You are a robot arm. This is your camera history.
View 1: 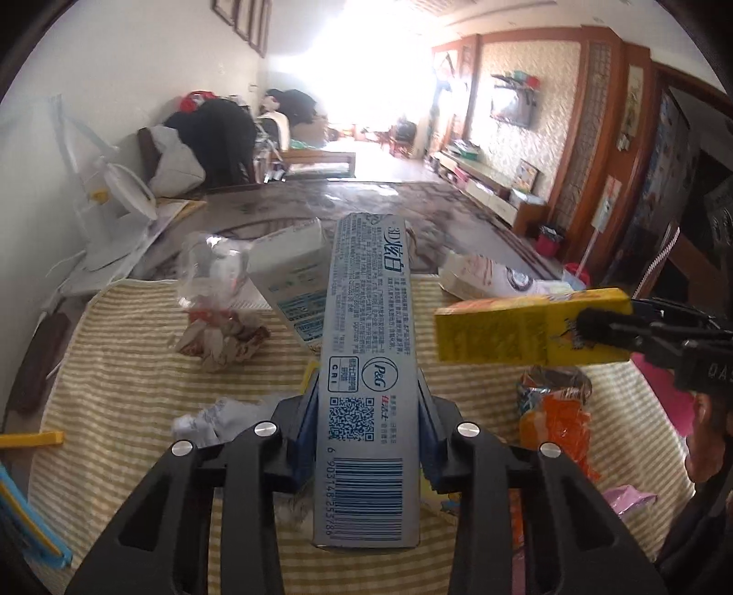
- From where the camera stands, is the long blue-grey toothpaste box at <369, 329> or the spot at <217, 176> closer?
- The long blue-grey toothpaste box at <369, 329>.
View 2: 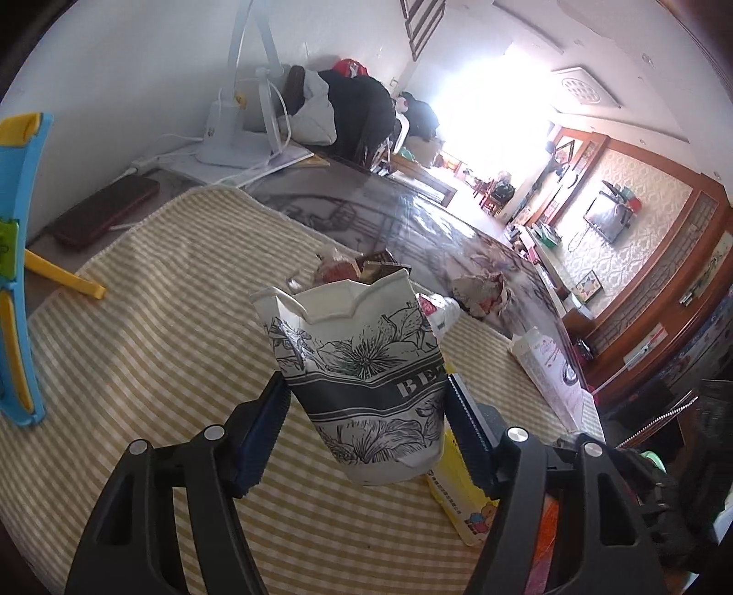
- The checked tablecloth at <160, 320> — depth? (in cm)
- 18.0 cm.
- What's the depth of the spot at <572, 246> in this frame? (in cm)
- 278.8 cm.
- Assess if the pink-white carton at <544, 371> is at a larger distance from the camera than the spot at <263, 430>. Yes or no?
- Yes.
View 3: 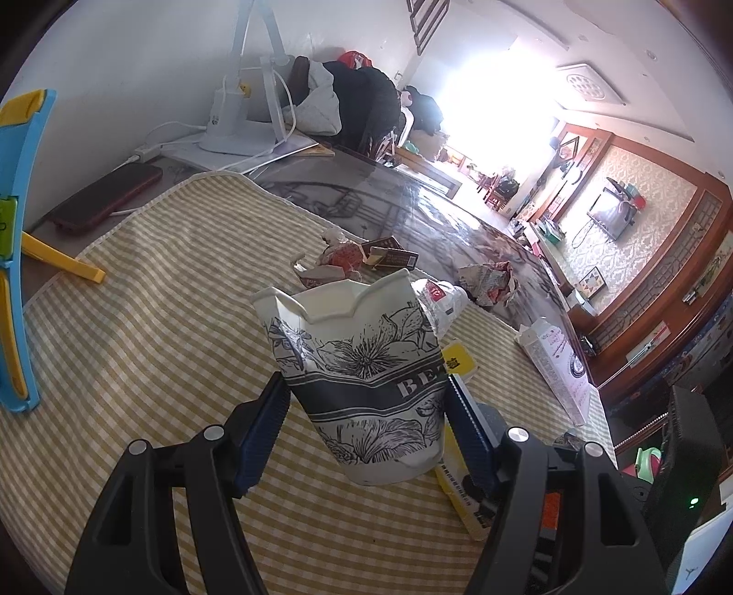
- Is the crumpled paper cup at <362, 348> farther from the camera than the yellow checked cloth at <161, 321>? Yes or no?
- No.
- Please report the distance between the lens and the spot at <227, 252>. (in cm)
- 23.9 cm.
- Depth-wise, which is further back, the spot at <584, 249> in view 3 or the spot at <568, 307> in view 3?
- The spot at <584, 249> in view 3.
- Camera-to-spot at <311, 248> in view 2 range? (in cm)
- 32.5 cm.
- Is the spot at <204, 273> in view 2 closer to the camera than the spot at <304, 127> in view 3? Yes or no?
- Yes.
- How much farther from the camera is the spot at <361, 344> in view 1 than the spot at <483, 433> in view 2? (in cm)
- 3.3 cm.
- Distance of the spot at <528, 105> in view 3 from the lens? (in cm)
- 327.7 cm.
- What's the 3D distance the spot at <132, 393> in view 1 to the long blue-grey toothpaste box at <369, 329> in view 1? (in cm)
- 24.5 cm.
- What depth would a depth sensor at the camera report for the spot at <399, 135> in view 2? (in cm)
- 178.6 cm.
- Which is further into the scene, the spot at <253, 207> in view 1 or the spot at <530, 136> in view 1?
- The spot at <530, 136> in view 1.
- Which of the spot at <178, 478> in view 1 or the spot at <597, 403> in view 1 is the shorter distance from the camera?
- The spot at <178, 478> in view 1.
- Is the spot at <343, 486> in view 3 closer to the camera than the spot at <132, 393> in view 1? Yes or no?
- Yes.
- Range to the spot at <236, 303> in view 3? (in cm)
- 20.8 cm.
